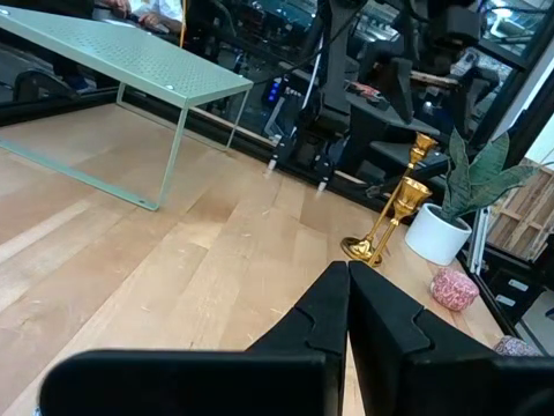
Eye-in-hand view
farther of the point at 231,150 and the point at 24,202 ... the point at 231,150
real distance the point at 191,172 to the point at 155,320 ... 0.307 meters
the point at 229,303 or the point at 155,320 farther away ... the point at 229,303
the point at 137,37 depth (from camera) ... 0.592 meters
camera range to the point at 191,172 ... 0.570 meters
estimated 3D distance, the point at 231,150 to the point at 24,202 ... 0.407 meters
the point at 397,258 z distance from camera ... 0.586 meters
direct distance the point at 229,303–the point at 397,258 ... 0.337 meters
